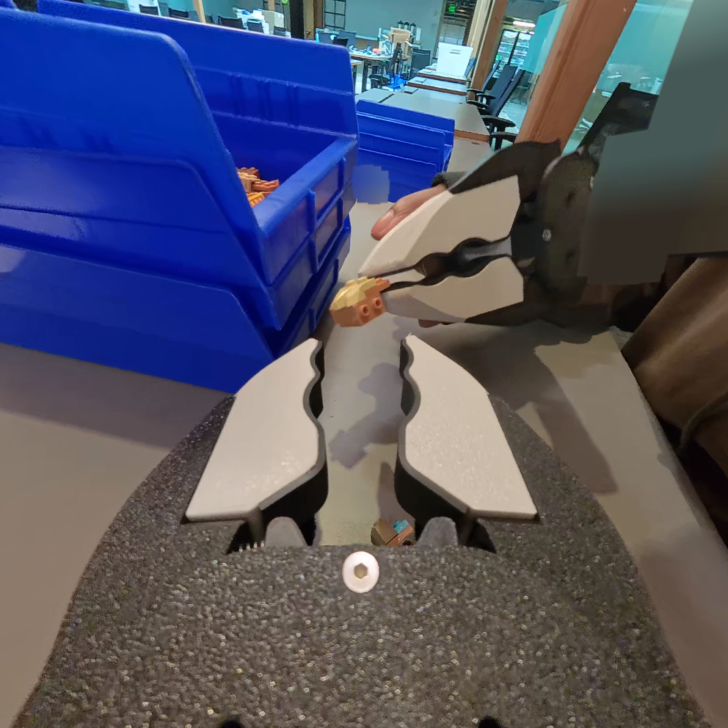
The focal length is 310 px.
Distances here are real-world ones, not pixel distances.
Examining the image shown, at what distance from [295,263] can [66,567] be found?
0.183m

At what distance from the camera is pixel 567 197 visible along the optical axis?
162mm

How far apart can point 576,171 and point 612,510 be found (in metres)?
0.202

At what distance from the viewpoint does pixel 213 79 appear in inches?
9.73

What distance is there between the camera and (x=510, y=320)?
17.4 cm

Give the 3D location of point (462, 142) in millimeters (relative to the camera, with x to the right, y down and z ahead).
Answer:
(417, -941, 1299)

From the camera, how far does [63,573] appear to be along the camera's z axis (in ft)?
0.467

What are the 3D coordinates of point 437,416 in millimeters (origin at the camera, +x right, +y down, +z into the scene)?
(21, 15, 86)

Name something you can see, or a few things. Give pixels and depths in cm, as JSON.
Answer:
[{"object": "grey table", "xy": [98, 433], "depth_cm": 19.0}]

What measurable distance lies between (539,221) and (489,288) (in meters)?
0.044

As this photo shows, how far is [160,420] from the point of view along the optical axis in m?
0.200

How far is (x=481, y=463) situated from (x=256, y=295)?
12.0 centimetres

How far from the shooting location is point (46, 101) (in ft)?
0.320

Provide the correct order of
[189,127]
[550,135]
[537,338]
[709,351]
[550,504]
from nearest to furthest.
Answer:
1. [550,504]
2. [189,127]
3. [709,351]
4. [537,338]
5. [550,135]

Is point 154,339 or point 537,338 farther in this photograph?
point 537,338

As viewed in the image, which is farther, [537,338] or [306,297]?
[537,338]

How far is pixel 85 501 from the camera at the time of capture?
163 millimetres

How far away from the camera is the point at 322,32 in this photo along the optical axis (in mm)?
4547
